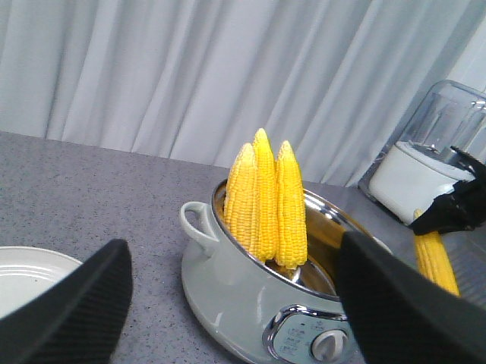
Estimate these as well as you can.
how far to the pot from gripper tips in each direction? 38 millimetres to the right, then 205 millimetres down, then 195 millimetres forward
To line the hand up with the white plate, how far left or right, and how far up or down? 220 millimetres to the left, then 187 millimetres down
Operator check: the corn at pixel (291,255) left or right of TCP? right
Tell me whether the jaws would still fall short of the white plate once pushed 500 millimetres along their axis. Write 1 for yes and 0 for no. 0
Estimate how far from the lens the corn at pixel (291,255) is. ~494 millimetres
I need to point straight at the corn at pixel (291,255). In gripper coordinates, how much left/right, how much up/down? 80 millimetres to the right, then 219 millimetres down
